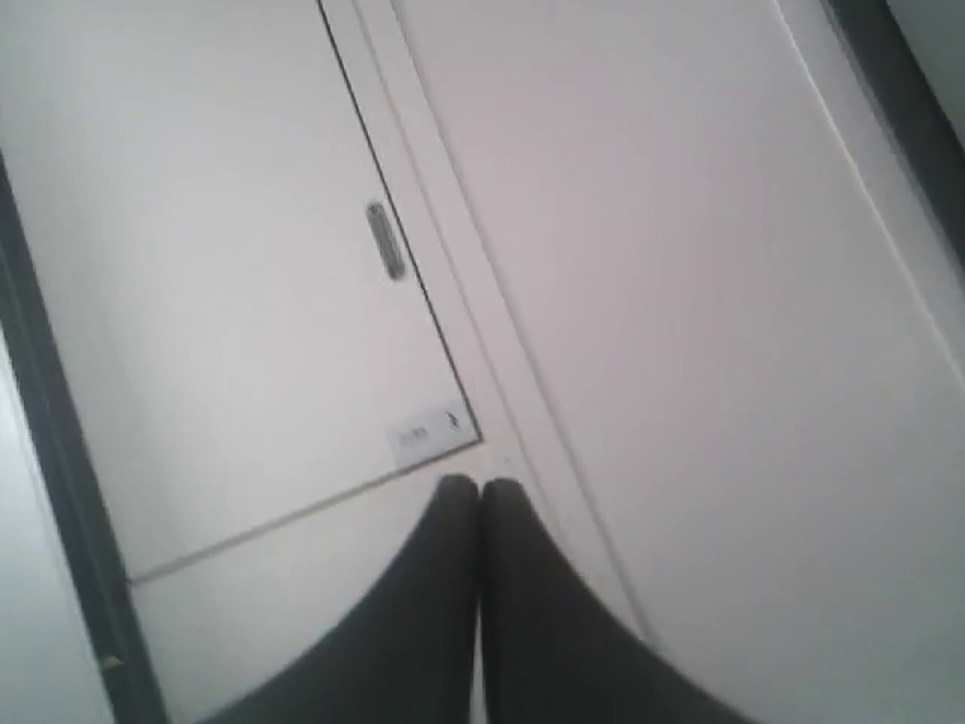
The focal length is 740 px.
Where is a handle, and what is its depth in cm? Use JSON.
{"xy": [380, 225], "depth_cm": 98.9}
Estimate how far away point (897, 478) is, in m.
0.886
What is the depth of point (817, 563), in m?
0.893
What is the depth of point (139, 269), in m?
1.015
